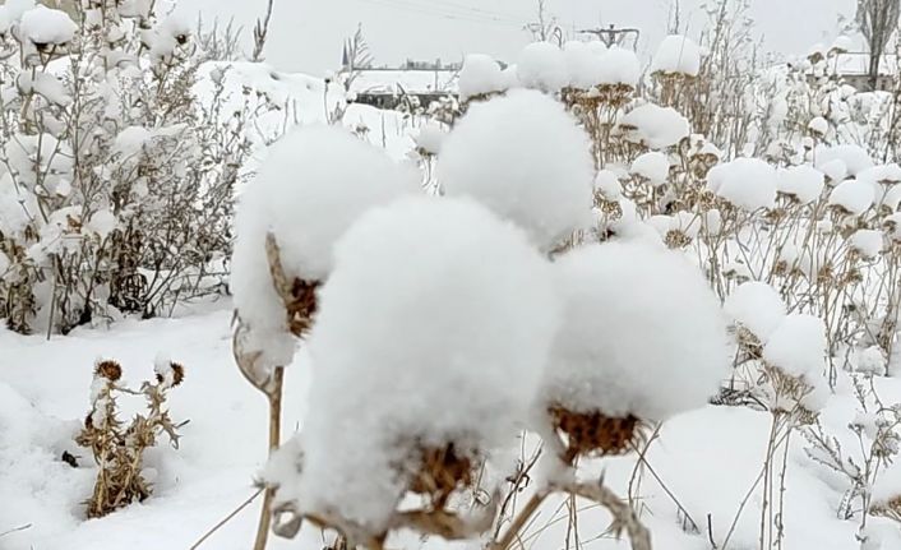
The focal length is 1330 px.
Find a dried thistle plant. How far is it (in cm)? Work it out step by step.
Pixel: (124, 438)
Endpoints: (102, 516), (160, 361)
Apparent span = √((160 − 102)² + (516 − 361)²) = 165 px
Physical span ≈ 29.0 cm
Depth = focal length × physical span ÷ apparent span = 1330 × 29.0 ÷ 165 = 233.8 cm
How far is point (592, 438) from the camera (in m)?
1.160
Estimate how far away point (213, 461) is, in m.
2.491
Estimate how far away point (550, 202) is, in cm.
116.8
